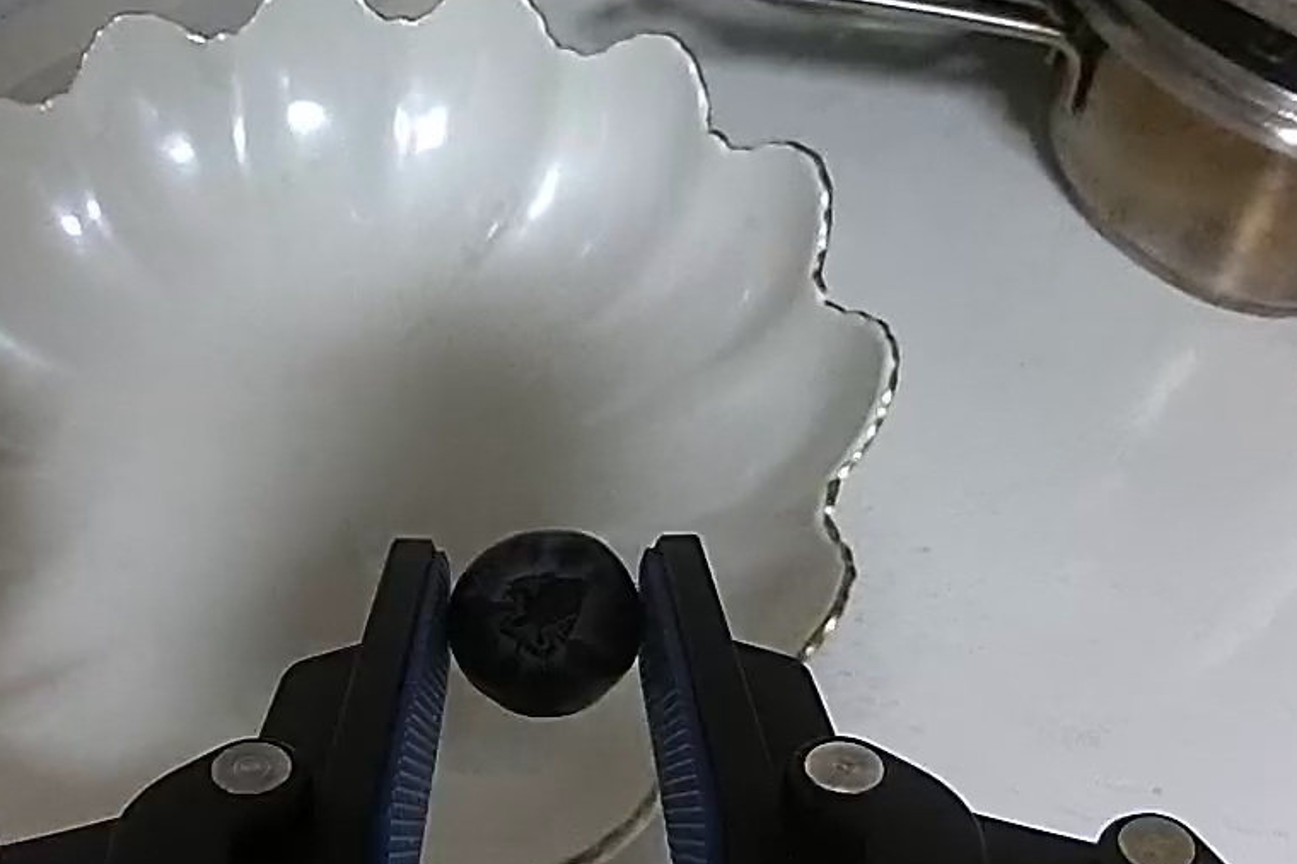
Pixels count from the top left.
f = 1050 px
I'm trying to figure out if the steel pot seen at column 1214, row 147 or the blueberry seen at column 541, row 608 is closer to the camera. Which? the blueberry
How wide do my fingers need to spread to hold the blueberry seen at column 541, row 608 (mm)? around 22 millimeters
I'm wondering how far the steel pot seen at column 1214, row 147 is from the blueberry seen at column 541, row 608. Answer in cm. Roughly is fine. around 27 centimeters
